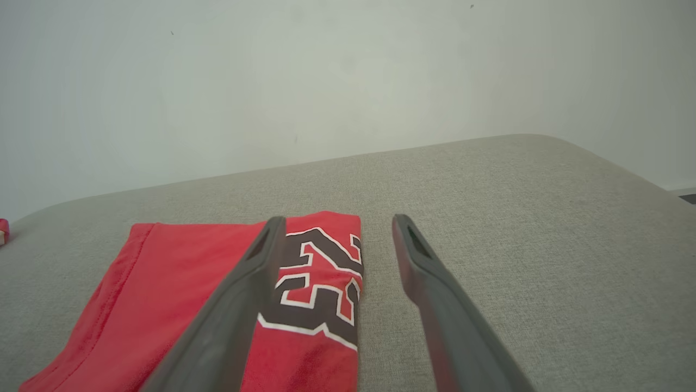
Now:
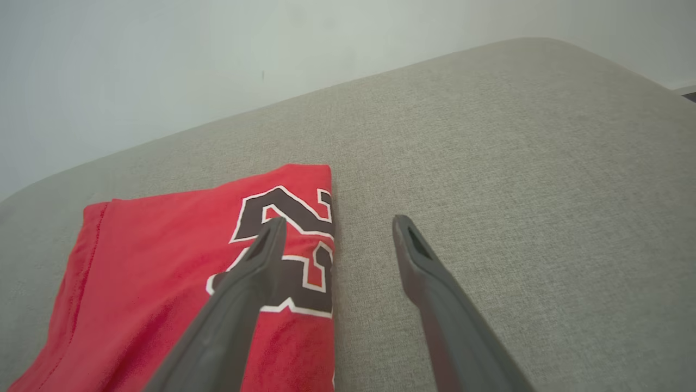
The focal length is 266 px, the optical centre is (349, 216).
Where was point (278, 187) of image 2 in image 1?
[316, 228]
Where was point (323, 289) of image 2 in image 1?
[352, 323]
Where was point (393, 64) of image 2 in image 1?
[411, 143]
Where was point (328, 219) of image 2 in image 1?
[359, 260]
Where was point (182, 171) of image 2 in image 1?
[219, 209]
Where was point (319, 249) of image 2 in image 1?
[351, 285]
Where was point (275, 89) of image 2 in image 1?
[305, 151]
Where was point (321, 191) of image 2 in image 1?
[353, 236]
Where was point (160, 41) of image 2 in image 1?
[215, 100]
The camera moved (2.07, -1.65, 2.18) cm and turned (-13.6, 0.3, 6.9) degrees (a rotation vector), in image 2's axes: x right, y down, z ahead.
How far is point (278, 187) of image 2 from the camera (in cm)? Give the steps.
Match in image 1: (316, 228)
Lens distortion: small
Without the rotation = (316, 228) rotated by (13.6, -0.3, -6.9) degrees = (312, 168)
Parallax in x = 312 − 278 = 34 px
Pixels from centre = 312 − 349 = -37 px
Depth = (focal length × move right − pixels from centre × move ahead) / parallax = (266 × 2.07 − (-37) × 2.18) / 34 = (550.62 − (-80.66)) / 34 = 631.28 / 34 = 18.6 cm
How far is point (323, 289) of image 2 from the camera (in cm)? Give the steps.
Match in image 1: (352, 323)
Lens distortion: small
Without the rotation = (352, 323) rotated by (13.6, -0.3, -6.9) degrees = (359, 254)
Parallax in x = 359 − 323 = 36 px
Pixels from centre = 359 − 349 = 10 px
Depth = (focal length × move right − pixels from centre × move ahead) / parallax = (266 × 2.07 − 10 × 2.18) / 36 = (550.62 − 21.8) / 36 = 528.82 / 36 = 14.7 cm
